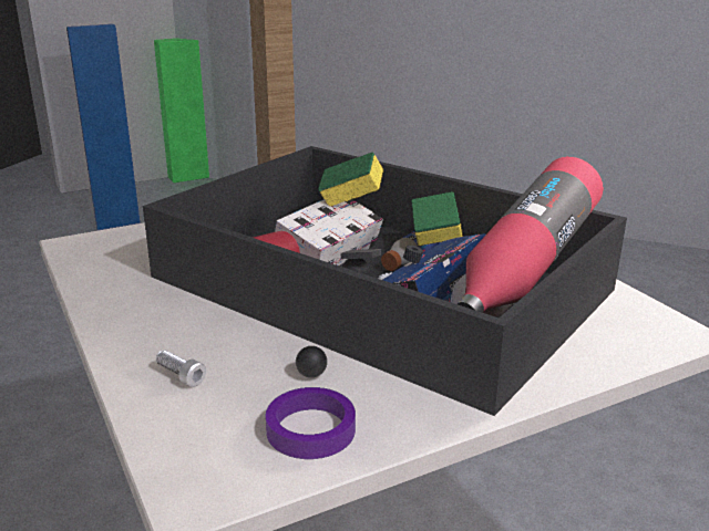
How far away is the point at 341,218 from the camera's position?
1247 millimetres

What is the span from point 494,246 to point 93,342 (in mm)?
544

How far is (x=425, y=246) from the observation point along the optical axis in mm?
1237

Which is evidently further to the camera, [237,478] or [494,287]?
[494,287]

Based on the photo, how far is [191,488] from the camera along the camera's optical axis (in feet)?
2.516

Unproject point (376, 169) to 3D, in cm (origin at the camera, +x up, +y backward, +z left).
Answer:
(15.7, -124.4, -3.5)

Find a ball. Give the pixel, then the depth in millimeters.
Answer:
[311, 362], 924 millimeters

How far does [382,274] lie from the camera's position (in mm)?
1173

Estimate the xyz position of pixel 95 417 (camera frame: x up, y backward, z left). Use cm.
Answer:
(-44.2, -220.6, 75.0)

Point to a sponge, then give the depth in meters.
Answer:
(435, 218), 1.178 meters

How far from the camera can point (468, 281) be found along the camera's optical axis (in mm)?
933

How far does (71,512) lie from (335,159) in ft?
3.719

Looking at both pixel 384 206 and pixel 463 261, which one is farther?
pixel 384 206

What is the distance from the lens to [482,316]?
845mm

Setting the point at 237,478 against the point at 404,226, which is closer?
the point at 237,478

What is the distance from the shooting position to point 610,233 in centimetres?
107.1

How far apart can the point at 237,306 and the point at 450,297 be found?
0.997 feet

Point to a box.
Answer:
(331, 229)

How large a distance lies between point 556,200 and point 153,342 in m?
0.568

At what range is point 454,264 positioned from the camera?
1063 mm
